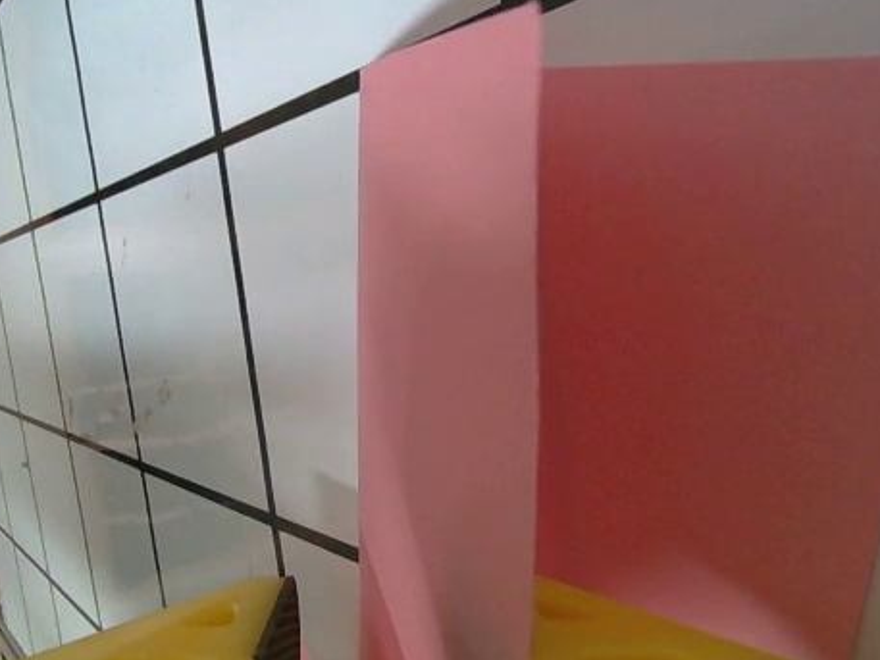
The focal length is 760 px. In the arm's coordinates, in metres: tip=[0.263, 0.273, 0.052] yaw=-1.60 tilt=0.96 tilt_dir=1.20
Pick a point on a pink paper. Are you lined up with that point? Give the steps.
Pink paper: pixel (470, 553)
Where the gripper would land if lowered vertically: (595, 523)
Gap right in the image: about 0.013 m (as if seen from straight overhead; perspective puts the point's pixel left of the landing spot)
Gap up in the image: about 0.011 m (as if seen from straight overhead; perspective puts the point's pixel below the landing spot)
Image right, in the arm's axes = (cos(yaw), sin(yaw)) = (cos(-1.60), sin(-1.60)) = (-0.029, -1.000)
Image up, in the arm's axes = (-sin(yaw), cos(yaw)) = (1.000, -0.029)
Move = gap right * image right + gap up * image up = 0.013 * (-0.029, -1.000) + 0.011 * (1.000, -0.029) = (0.011, -0.013) m
Goal = tip + move = (0.263, 0.273) + (0.011, -0.013) = (0.274, 0.260) m
Length of the move = sqrt(0.011^2 + (-0.013)^2) = 0.017 m
Lined up (within 0.02 m)? 0.017 < 0.02, so yes
